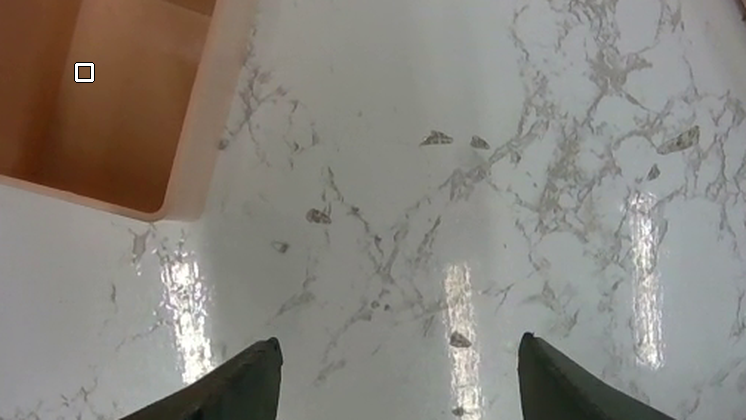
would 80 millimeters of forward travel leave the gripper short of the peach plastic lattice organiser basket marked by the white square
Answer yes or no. yes
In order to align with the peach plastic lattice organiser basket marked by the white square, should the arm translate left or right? left
